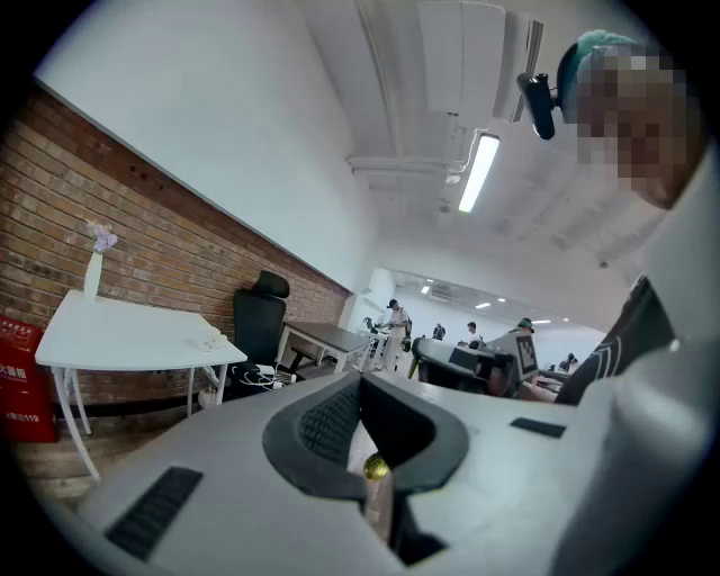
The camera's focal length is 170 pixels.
Operator: For this image, is the point at (x=362, y=248) less than 7 ft away from the camera? (Y/N)
Robot: N
Operator: Q: distance between the point at (x=489, y=218) and the point at (x=396, y=334)?
Robot: 9.9 ft
Operator: how far away is the point at (x=272, y=231) from the camera in this shot
Robot: 4.0 ft
